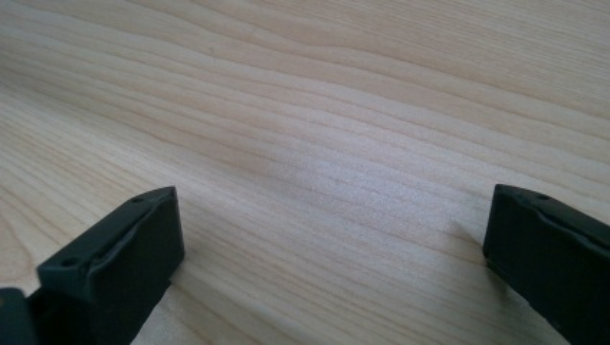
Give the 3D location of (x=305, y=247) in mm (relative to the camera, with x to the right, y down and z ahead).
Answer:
(0, 24, 98)

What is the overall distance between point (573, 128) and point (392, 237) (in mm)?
86

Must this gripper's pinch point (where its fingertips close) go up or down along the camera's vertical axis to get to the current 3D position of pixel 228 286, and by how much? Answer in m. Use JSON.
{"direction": "down", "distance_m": 0.027}

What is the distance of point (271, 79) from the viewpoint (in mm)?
129

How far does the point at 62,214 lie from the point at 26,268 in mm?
18

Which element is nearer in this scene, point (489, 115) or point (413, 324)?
point (413, 324)

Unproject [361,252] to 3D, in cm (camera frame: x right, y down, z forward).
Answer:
(1.8, 2.5, 9.7)

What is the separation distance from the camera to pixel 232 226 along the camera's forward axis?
101 millimetres

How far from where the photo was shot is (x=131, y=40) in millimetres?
139

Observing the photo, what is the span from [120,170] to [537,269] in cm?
12.5

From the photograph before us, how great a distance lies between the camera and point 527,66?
0.133m

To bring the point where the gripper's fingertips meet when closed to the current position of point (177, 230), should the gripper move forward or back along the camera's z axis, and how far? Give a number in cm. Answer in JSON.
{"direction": "back", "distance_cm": 3.2}

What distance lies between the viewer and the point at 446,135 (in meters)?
0.117

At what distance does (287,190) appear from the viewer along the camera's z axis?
10.6cm

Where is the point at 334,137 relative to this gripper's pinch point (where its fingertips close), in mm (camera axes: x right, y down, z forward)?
(2, -19, 4)

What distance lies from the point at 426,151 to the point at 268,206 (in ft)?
0.197

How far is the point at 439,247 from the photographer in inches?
3.84

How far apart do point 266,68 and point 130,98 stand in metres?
0.056

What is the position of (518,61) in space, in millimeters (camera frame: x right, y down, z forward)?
(93, -48, 134)

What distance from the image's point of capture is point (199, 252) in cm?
9.7

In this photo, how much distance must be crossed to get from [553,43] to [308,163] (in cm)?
12.5

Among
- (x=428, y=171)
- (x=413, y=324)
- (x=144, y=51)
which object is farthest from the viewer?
(x=144, y=51)

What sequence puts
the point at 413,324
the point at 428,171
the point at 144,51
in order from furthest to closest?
the point at 144,51
the point at 428,171
the point at 413,324

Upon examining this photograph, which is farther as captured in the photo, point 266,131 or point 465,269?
point 266,131

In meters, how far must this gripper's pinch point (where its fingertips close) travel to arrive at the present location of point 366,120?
0.031

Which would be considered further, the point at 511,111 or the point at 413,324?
the point at 511,111

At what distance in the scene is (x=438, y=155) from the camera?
11.3 centimetres
